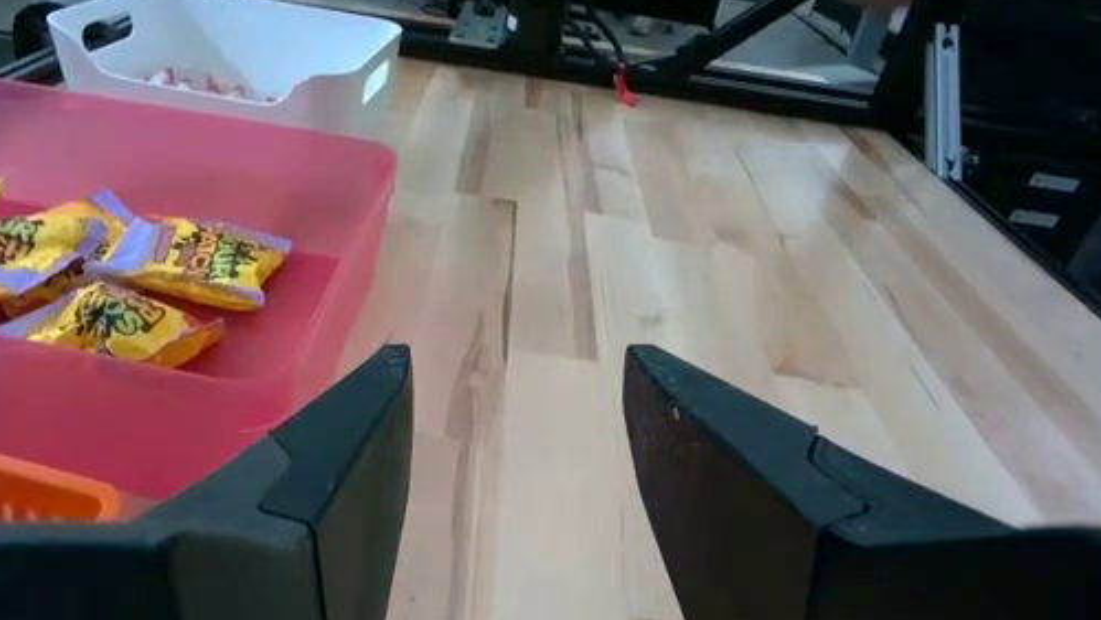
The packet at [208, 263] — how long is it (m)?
around 0.071 metres

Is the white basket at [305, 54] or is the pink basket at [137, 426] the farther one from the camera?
the white basket

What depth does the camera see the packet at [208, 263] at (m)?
around 0.333 metres

